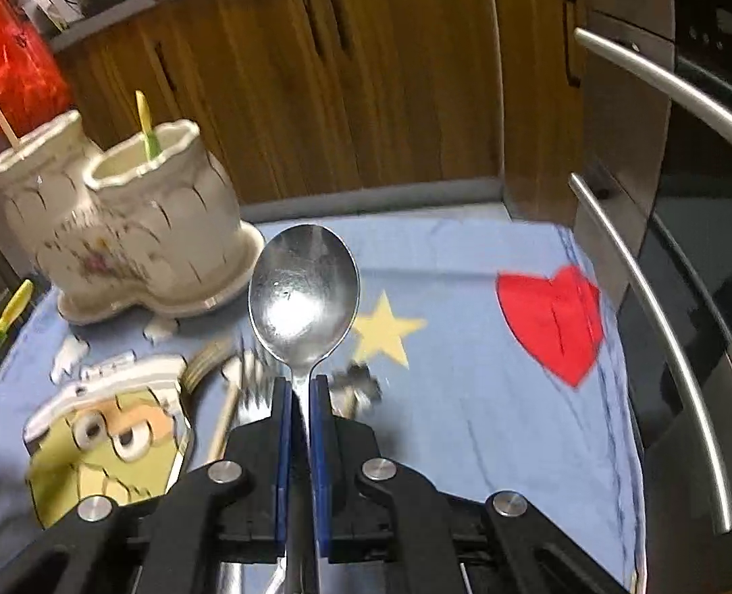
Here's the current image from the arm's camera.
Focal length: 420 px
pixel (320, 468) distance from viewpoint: 8.0 cm
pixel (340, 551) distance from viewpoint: 6.6 cm
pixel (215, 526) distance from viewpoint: 6.4 cm
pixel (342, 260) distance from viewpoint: 12.9 cm
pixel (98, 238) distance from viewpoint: 22.1 cm
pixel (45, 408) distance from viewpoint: 22.7 cm
